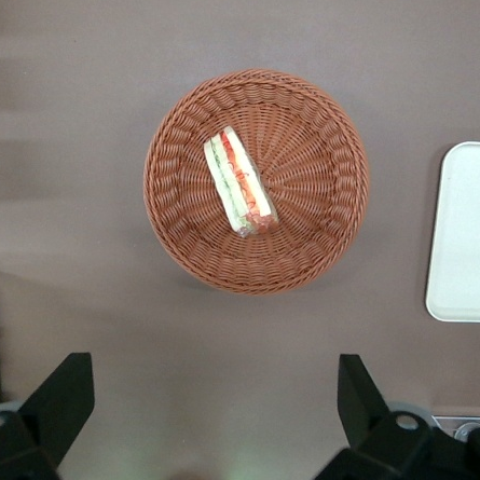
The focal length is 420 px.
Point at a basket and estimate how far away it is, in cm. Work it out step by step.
Location: (303, 142)
Edges: (177, 261), (335, 103)
Span in pixels = √((335 − 177)² + (261 − 103)²) = 223 px
Real span ≈ 29.0 cm
Depth = focal length × real span ÷ span in pixels = 420 × 29.0 ÷ 223 = 54.6 cm
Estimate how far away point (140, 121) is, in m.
0.58
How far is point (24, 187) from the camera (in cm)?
60.5
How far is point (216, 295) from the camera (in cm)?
63.4
